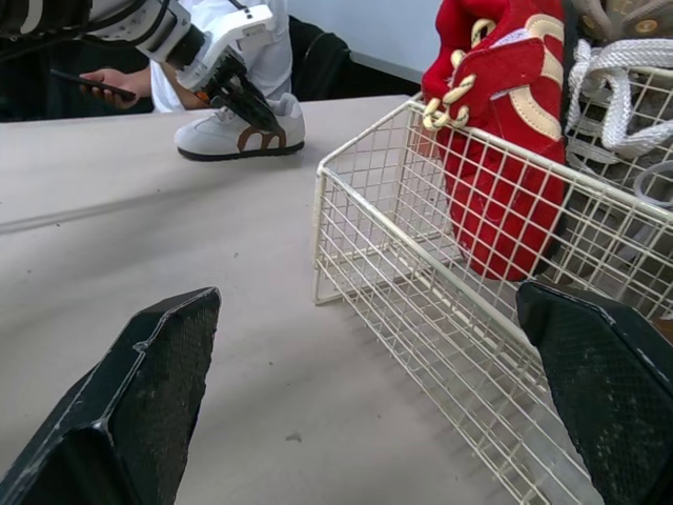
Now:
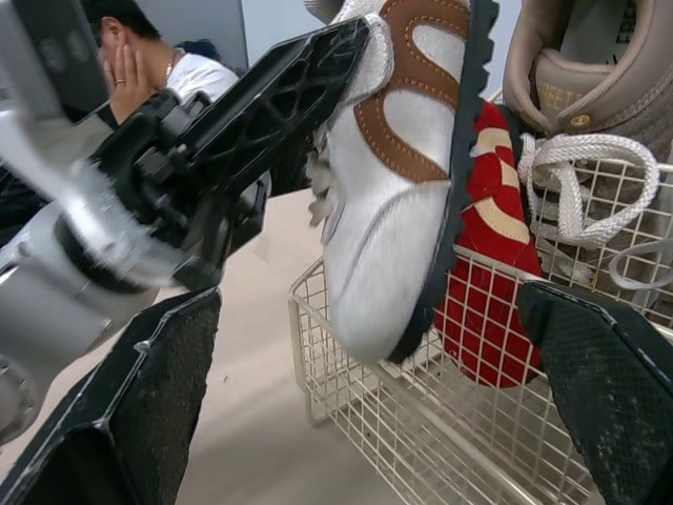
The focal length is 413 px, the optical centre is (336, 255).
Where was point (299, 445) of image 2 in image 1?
[304, 317]
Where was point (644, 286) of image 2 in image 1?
[664, 203]
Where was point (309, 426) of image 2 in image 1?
[313, 304]
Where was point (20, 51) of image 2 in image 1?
out of view
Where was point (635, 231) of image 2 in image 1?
[669, 150]
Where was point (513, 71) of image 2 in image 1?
out of view
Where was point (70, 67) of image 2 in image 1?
out of view
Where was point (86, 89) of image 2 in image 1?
out of view
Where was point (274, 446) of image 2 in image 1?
[281, 315]
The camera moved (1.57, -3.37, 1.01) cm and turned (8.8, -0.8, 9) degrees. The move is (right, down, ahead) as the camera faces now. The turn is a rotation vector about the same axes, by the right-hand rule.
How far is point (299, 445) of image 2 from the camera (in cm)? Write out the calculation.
In image 1: (304, 317)
Lens distortion: small
Corrected for the turn = (304, 317) rotated by (-8.8, 0.8, -9) degrees = (324, 388)
Shift in y = 388 - 445 = -57 px
Pixels from centre = 388 - 255 = 133 px
Depth = (focal length * move down - pixels from centre * move ahead) / shift = (413 * (-3.37) - 133 * 1.01) / (-57) = (-1391.81 - 134.33) / (-57) = -1526.14 / (-57) = 26.8 cm
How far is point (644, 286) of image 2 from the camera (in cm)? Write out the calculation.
In image 1: (664, 203)
Lens distortion: small
Corrected for the turn = (664, 203) rotated by (-8.8, 0.8, -9) degrees = (661, 216)
Shift in y = 216 - 286 = -70 px
Pixels from centre = 216 - 255 = -39 px
Depth = (focal length * move down - pixels from centre * move ahead) / shift = (413 * (-3.37) - (-39) * 1.01) / (-70) = (-1391.81 - (-39.39)) / (-70) = -1352.42 / (-70) = 19.3 cm
